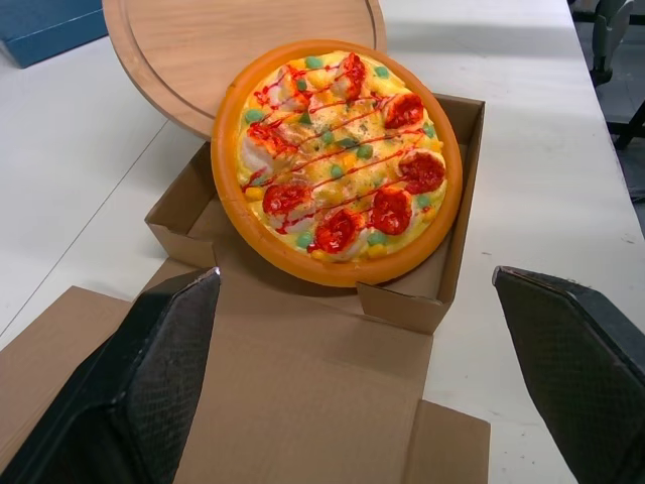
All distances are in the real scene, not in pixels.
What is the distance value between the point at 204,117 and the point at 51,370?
0.583 feet

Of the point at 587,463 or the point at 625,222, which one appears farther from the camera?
the point at 625,222

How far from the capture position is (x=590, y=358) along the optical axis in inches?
2.60

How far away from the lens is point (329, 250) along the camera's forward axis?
9.60 inches

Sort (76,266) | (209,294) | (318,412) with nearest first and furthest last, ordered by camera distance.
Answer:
1. (209,294)
2. (318,412)
3. (76,266)

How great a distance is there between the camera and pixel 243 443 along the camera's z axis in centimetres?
20.4

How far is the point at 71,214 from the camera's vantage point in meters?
0.324

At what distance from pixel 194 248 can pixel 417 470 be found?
0.597 ft

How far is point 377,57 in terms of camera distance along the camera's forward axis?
29.0cm

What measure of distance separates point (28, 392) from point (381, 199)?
233 millimetres

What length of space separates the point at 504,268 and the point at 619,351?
0.038m

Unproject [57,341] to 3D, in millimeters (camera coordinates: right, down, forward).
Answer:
(-164, 62, 244)

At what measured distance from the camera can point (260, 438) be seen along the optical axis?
20.6 cm

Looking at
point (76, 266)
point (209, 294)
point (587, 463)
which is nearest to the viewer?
point (587, 463)

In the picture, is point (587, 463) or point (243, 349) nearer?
point (587, 463)

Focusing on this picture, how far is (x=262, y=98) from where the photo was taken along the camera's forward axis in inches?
10.24

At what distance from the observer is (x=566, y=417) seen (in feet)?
0.238

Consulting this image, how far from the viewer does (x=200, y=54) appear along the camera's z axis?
0.275 m

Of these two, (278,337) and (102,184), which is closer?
(278,337)

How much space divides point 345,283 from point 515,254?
13.3cm

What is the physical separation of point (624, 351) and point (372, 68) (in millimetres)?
255

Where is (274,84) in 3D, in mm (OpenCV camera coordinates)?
(-32, -103, 263)

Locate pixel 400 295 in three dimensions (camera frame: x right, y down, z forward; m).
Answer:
(0.043, 0.031, 0.224)
